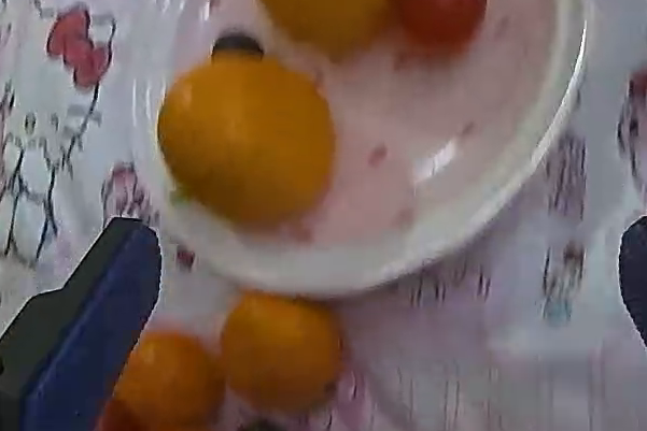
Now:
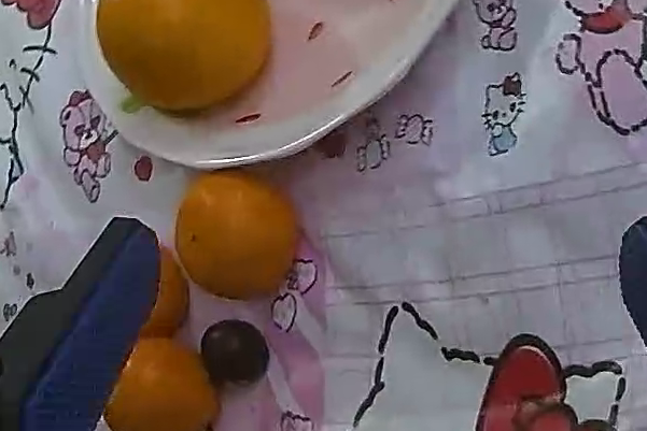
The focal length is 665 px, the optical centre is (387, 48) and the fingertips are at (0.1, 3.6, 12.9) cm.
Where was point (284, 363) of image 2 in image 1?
out of view
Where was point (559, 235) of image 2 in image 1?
[598, 404]
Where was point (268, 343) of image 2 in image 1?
out of view
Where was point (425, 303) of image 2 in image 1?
out of view
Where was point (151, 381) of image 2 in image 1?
out of view
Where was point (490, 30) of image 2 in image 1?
[558, 195]
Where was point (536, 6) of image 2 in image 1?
[607, 180]
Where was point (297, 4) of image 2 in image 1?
[362, 124]
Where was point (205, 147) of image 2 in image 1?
[256, 262]
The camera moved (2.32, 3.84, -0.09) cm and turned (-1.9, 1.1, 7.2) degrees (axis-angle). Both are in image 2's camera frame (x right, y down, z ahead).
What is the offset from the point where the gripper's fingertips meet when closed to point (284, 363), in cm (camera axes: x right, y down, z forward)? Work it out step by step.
Match in image 1: out of view, so can't triangulate
Depth by eye ≈ 20.5 cm
Right of the camera ≈ -3.5 cm
Down from the camera ≈ 10.7 cm
From the fingertips = (right, down, depth) - fingertips = (-3.5, 10.7, 20.5) - (0.1, 3.6, 12.9) = (-3.6, 7.1, 7.6) cm
Would closing now pinch that exact spot? no
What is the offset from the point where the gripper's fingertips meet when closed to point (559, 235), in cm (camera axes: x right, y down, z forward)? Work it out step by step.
Match in image 1: (598, 404)
Lens distortion: too large to triangulate
Depth by eye ≈ 17.1 cm
Right of the camera ≈ 4.6 cm
Down from the camera ≈ 5.1 cm
From the fingertips = (right, down, depth) - fingertips = (4.6, 5.1, 17.1) - (0.1, 3.6, 12.9) = (4.5, 1.5, 4.2) cm
Would closing now pinch that exact spot? no
